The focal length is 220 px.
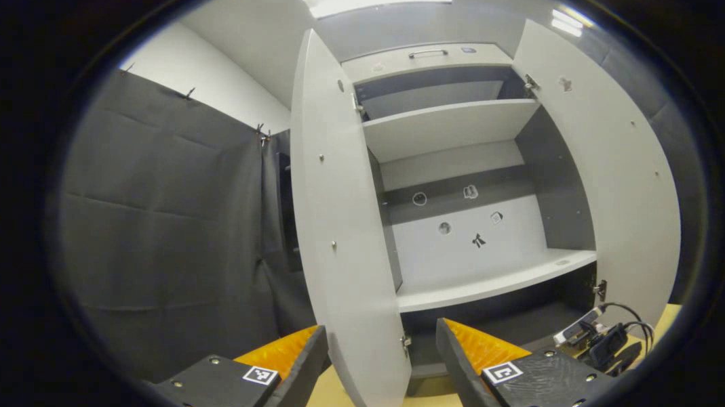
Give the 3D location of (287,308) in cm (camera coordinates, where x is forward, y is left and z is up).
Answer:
(87.7, 36.7, -55.7)

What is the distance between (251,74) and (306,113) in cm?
265.5

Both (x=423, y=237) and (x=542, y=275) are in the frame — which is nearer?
(x=542, y=275)

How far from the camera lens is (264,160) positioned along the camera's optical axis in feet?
3.863

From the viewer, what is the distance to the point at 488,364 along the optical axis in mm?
64

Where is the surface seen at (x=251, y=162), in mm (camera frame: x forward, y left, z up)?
(1184, 681, 288)

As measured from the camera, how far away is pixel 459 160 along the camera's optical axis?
0.611 meters

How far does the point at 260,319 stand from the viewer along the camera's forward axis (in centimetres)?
80.9

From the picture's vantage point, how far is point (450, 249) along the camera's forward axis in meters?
0.585

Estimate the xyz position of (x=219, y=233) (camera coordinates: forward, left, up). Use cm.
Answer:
(83.1, 66.1, -14.2)

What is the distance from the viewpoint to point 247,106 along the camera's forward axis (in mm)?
1833

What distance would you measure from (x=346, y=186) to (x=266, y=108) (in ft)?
8.099

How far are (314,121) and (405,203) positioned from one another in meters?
0.456

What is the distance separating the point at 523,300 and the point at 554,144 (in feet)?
1.750

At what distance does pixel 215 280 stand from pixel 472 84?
4.241ft

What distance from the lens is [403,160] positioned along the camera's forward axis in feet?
2.152

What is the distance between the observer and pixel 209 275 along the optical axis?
2.275 ft

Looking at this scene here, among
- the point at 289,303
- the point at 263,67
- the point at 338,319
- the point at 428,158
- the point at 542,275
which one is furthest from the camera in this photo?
the point at 263,67

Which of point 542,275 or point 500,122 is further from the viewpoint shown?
point 500,122

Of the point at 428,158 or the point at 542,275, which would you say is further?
the point at 428,158

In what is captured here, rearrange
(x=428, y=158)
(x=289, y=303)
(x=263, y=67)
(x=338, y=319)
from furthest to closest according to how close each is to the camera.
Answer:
(x=263, y=67), (x=289, y=303), (x=428, y=158), (x=338, y=319)

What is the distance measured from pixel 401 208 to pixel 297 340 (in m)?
0.557

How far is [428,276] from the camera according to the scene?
594mm
